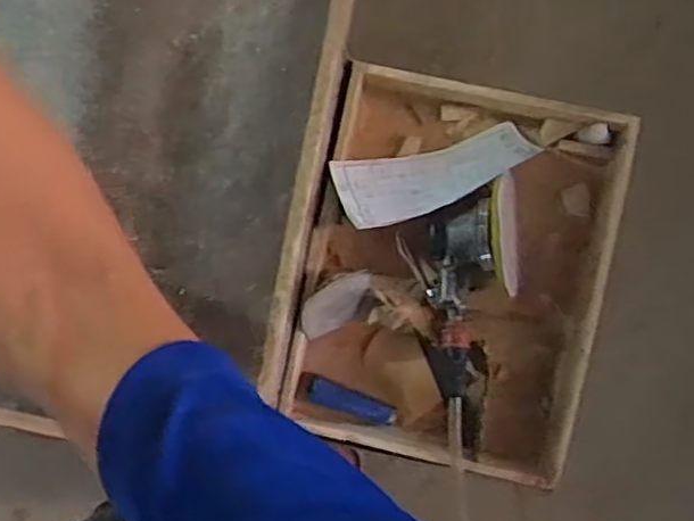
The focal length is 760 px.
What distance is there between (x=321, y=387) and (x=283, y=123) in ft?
0.918

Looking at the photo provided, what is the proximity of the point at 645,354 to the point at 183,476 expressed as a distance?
0.844m

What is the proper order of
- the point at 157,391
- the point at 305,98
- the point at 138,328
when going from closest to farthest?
the point at 157,391
the point at 138,328
the point at 305,98

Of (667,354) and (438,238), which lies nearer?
(438,238)

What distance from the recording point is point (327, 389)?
0.807m

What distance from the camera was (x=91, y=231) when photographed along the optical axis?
1.029 feet

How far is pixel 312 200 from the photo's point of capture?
0.736m

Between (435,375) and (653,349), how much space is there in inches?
13.83

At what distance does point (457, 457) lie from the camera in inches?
29.24

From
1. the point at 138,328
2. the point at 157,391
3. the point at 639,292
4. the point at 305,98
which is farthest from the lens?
the point at 639,292

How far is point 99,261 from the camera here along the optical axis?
0.313 meters

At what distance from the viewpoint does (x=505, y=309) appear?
30.29 inches

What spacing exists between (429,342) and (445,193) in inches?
5.89

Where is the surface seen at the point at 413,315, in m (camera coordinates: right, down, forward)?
(0.066, 0.054, 0.749)

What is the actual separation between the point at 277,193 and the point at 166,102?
13.9cm

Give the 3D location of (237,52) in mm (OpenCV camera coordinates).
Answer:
(-105, -199, 729)

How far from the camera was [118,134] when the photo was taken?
739 mm

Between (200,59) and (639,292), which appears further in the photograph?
(639,292)

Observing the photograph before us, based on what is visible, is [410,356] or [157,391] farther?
[410,356]

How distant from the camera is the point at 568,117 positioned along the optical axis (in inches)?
29.28

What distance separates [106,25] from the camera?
2.432 ft

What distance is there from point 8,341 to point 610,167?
0.603 m

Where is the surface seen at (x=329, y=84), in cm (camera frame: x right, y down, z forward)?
(-1.7, -16.8, 72.7)
